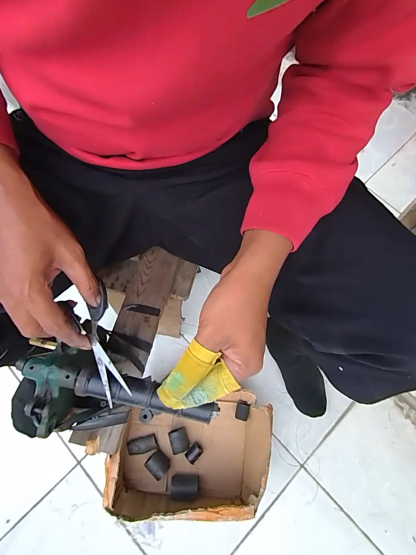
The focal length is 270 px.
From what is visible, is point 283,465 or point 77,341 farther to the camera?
point 283,465

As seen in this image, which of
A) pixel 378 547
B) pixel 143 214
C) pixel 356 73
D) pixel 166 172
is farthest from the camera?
pixel 378 547

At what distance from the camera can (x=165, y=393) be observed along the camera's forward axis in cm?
25.9

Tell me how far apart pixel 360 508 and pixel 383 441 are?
0.171 metres

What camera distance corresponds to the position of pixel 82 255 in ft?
0.959

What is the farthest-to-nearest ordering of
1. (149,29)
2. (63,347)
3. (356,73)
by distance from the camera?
(63,347) > (356,73) > (149,29)

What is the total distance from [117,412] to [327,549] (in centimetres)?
67.8

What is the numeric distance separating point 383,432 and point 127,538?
0.713 m

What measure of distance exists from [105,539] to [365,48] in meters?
1.021

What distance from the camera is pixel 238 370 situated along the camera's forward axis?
258 mm

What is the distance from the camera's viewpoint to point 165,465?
0.661m

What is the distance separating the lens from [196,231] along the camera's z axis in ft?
1.348

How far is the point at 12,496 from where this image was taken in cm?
67.9

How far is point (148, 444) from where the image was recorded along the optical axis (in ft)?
2.221

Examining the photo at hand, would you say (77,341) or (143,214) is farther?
(143,214)

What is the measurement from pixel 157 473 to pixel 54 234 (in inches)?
24.86

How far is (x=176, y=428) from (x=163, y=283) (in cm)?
44.2

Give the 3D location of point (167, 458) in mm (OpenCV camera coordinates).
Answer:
(-100, 455, 683)

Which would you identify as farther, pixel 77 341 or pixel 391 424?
pixel 391 424

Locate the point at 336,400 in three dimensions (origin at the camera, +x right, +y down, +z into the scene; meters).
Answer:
(0.339, 0.324, 0.721)

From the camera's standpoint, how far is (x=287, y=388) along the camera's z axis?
73.8 centimetres

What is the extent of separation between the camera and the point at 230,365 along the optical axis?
0.858 ft

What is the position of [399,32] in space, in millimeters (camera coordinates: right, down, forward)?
(153, -196, 218)
